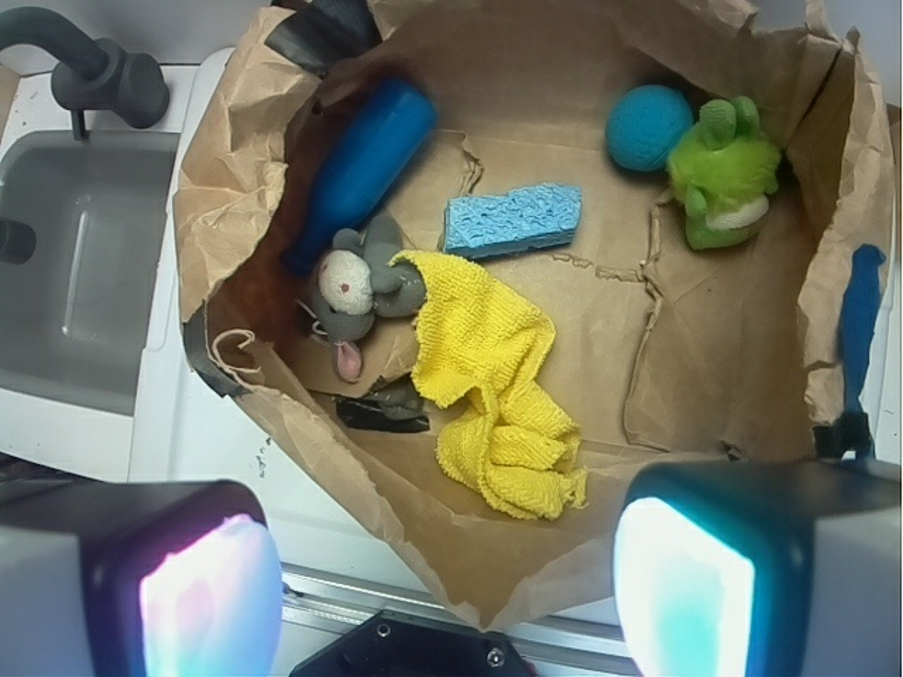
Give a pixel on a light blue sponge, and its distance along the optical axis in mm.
(511, 219), 221 millimeters
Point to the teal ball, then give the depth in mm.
(648, 126), 208 millimeters
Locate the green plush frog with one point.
(724, 172)
